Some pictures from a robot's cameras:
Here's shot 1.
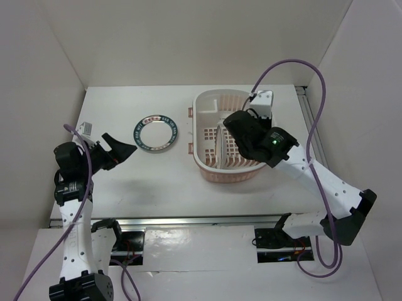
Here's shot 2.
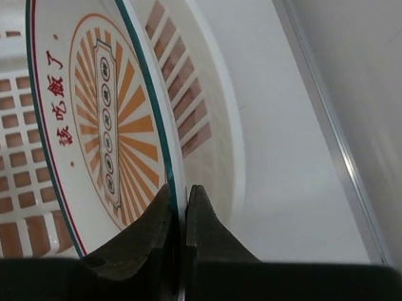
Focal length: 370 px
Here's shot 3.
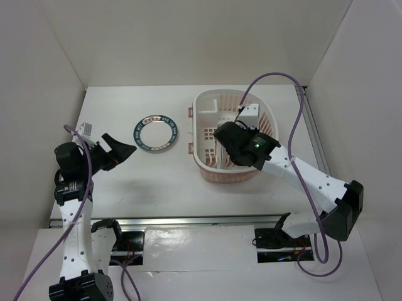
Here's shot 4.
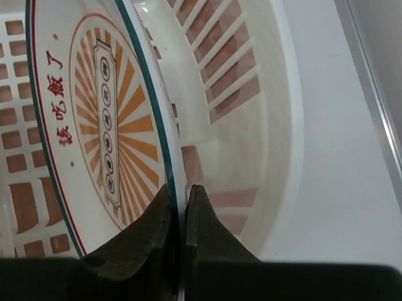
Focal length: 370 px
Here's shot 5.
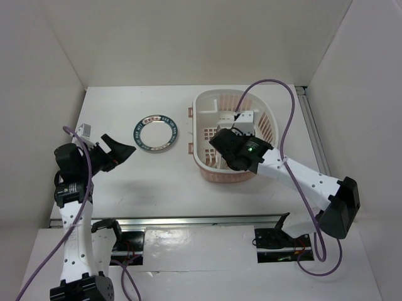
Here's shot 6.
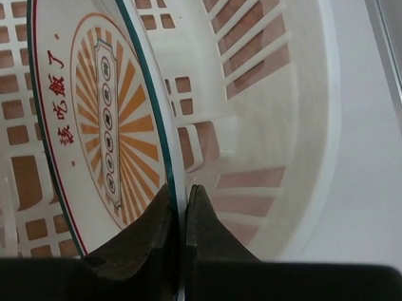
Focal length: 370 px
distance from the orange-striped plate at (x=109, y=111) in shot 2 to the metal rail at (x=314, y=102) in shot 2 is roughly 42.3 cm
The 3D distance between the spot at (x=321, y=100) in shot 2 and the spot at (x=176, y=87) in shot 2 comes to 27.3 cm.
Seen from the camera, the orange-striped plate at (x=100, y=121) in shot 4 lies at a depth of 20.7 cm.
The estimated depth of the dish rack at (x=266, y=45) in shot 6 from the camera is 28.1 cm.
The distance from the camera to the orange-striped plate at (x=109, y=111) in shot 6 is 19.2 cm.
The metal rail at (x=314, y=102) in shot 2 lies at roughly 55.6 cm from the camera.
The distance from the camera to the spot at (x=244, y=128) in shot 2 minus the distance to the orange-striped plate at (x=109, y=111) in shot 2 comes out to 29.8 cm.
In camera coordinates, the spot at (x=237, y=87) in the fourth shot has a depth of 31.5 cm.
